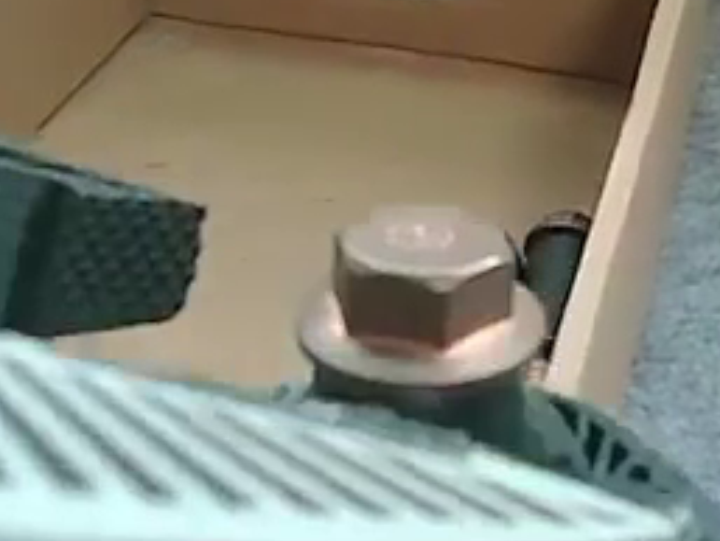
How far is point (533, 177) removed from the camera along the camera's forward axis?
343 mm

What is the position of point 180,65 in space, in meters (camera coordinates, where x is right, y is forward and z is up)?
(-0.055, 0.399, 0.063)

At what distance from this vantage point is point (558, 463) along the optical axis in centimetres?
11.1

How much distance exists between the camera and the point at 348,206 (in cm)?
34.2

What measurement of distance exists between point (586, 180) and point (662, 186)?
5.1cm

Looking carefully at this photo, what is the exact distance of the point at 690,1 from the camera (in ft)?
0.952

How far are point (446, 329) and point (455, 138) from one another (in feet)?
0.871

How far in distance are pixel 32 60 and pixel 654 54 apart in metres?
0.193

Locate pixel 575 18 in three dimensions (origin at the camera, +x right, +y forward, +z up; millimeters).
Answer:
(61, 354, 72)

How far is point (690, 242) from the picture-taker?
31.4 cm

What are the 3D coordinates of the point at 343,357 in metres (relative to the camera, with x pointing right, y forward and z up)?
(-0.001, 0.100, -0.007)

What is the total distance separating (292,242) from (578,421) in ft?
0.727

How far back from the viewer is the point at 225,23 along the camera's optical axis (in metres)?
0.407

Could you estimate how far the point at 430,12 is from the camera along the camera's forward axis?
1.228ft

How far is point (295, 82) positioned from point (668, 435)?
0.552 ft

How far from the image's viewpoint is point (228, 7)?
0.401m

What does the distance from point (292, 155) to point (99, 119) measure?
6.3 cm

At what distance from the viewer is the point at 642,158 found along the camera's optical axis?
0.245m
